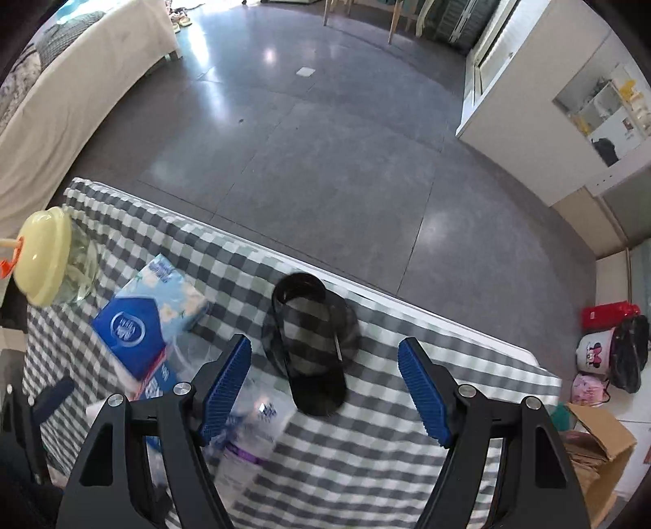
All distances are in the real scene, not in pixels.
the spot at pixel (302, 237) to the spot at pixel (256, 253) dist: 53.8 centimeters.
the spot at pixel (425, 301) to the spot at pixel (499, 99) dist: 77.6 centimeters.
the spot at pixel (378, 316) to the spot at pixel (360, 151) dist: 75.9 centimeters.
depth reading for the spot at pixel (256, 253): 15.9 centimeters.
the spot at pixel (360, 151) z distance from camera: 76.8 centimeters.
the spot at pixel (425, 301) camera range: 67.7 centimeters.
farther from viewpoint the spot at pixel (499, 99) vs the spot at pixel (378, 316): The spot at pixel (499, 99).
